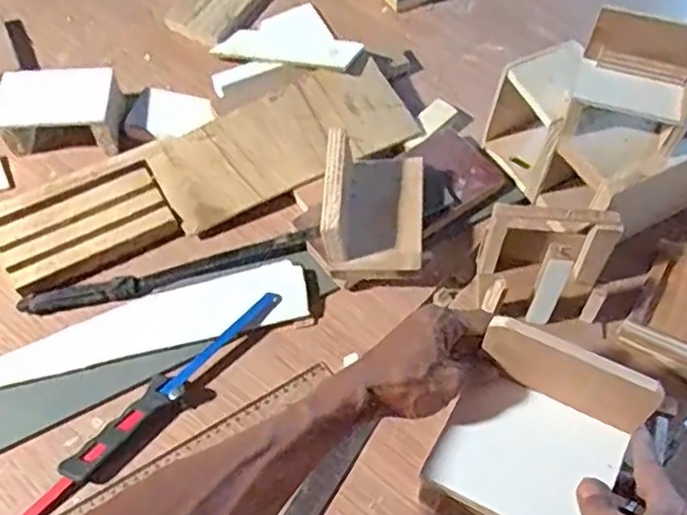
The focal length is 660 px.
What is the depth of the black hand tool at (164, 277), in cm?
65.1
